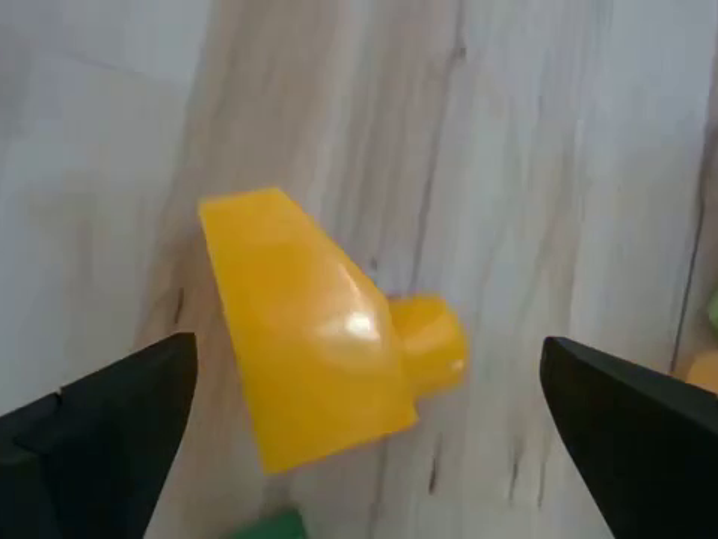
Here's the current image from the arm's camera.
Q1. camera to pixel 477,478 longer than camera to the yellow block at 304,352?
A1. Yes.

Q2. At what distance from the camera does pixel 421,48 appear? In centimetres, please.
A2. I'd estimate 16.0 centimetres.

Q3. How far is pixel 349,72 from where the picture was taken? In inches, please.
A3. Looks like 6.0 inches.

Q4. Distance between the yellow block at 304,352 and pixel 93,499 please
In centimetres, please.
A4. It's about 4.9 centimetres.

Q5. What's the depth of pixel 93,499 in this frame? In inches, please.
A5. Its depth is about 2.6 inches.

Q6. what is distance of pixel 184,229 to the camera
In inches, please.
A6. It's roughly 5.4 inches from the lens.

